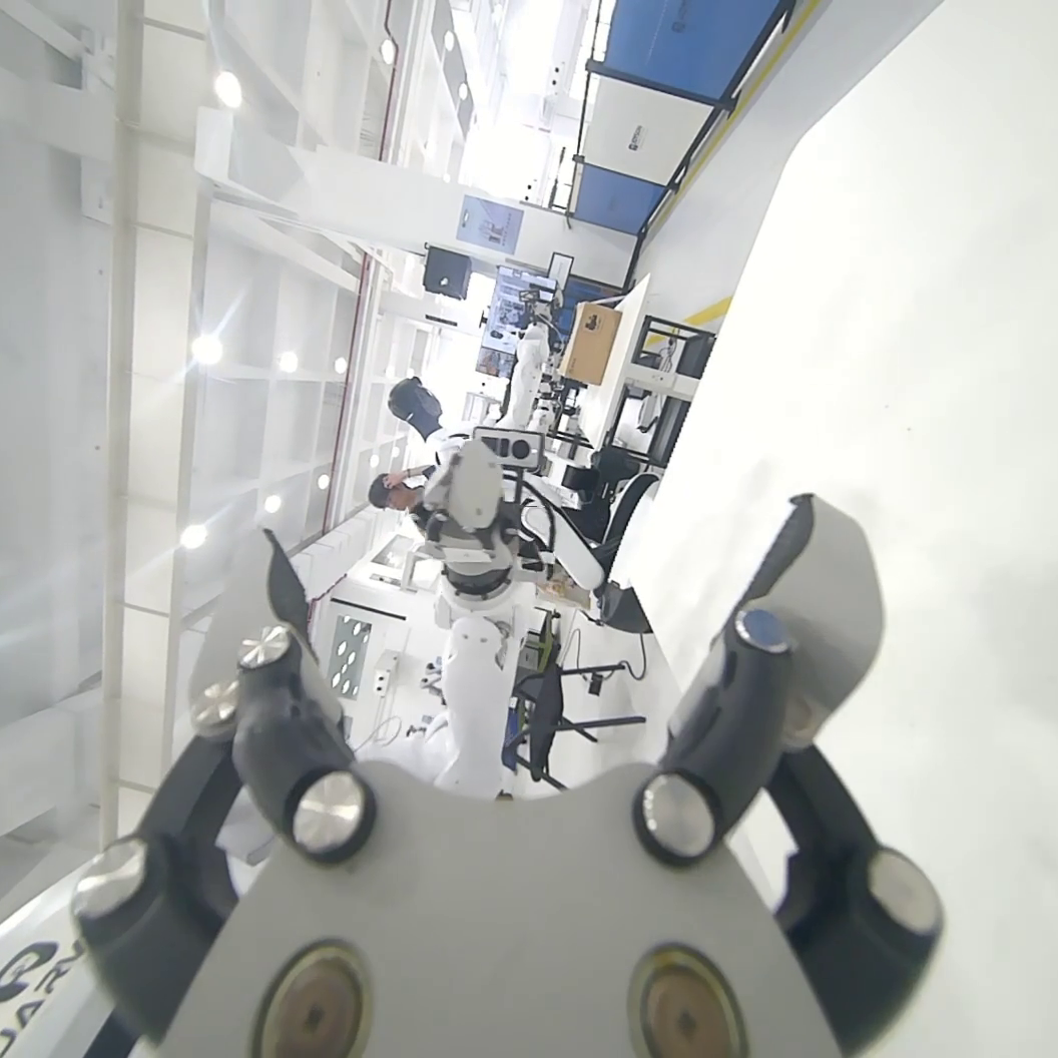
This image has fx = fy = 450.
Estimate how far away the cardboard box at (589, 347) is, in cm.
172.0
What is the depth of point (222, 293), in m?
3.63
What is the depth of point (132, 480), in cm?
337.8
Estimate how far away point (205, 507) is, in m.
3.98
